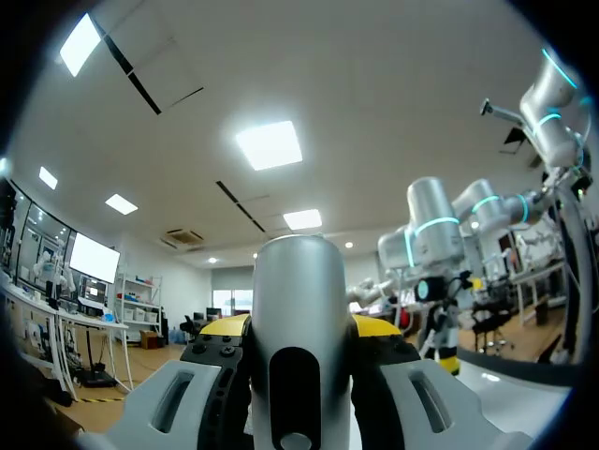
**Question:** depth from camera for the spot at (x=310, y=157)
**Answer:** 223 cm

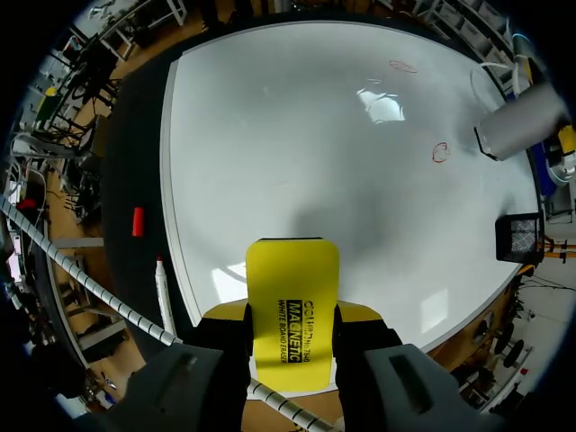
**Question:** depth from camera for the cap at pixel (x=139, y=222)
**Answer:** 19 cm

